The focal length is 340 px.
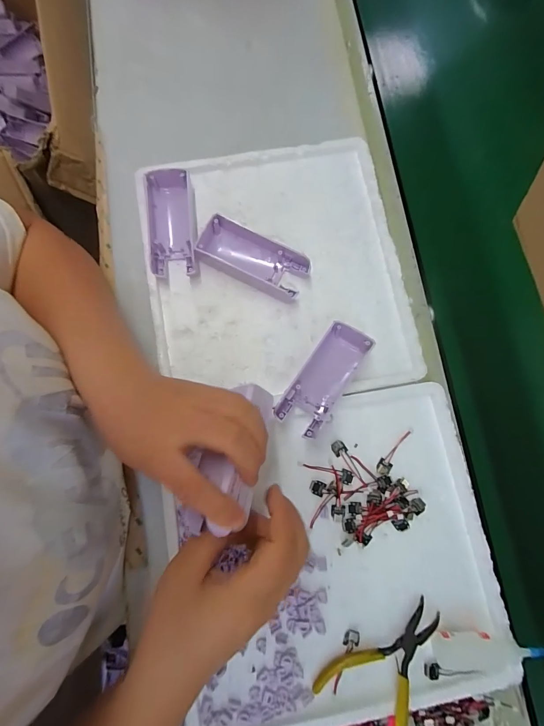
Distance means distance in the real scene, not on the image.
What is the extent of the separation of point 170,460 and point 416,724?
1.012ft

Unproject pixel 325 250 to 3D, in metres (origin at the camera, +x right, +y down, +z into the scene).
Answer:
(0.056, -0.120, 0.364)

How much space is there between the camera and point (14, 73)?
0.801 m

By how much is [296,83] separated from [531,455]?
0.527m

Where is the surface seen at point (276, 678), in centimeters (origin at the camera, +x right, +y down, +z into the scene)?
(0.3, 25.6, 27.9)

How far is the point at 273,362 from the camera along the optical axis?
33.7 centimetres

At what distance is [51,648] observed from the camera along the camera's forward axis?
0.686 ft

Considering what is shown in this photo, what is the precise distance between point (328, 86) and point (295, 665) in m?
0.626

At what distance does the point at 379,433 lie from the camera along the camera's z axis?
325 mm

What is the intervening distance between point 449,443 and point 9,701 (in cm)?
35.3

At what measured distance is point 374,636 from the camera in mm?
286

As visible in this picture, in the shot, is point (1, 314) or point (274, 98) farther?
point (274, 98)

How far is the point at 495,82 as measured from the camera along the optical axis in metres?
0.527

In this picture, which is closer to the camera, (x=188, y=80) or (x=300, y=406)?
(x=300, y=406)

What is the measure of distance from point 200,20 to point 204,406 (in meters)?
0.530

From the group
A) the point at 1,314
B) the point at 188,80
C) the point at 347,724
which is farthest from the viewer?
the point at 188,80

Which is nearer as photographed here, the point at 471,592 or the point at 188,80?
the point at 471,592

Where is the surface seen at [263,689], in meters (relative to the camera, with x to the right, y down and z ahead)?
(-0.007, 0.264, 0.278)

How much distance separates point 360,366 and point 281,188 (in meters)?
0.214

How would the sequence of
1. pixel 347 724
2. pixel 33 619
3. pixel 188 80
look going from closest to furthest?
pixel 33 619, pixel 347 724, pixel 188 80

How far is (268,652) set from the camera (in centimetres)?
28.2

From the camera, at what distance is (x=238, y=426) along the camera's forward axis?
215 mm

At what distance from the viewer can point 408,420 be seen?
12.82 inches
